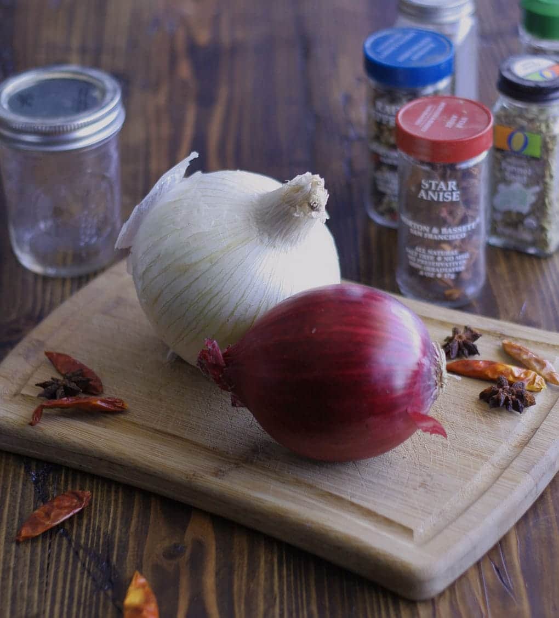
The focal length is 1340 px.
Query: Is the white onion at (225, 251) in excess of 34 centimetres from the lens? Answer yes or no.
Result: Yes.
Query: Which one is more in the foreground, the red onion at (334, 373) or the blue spice jar lid at (408, 57)?
Result: The red onion.
Query: please estimate depth for the red spice jar lid at (444, 128)
Answer in centimetres. No need to be exact.
Result: Approximately 66 centimetres.
Query: Camera distance of the dried red chili pepper at (496, 372)? Answer in centimetres. No need to be exact.
Result: Approximately 62 centimetres.
Query: How much distance separates the camera from pixel (4, 243)? Answer in centimetres. No need to be exact.
Result: Approximately 77 centimetres.
Query: Where along the depth axis is pixel (113, 378), counting from the camera? Answer in centimetres. No need to be exact.
Result: Approximately 63 centimetres.
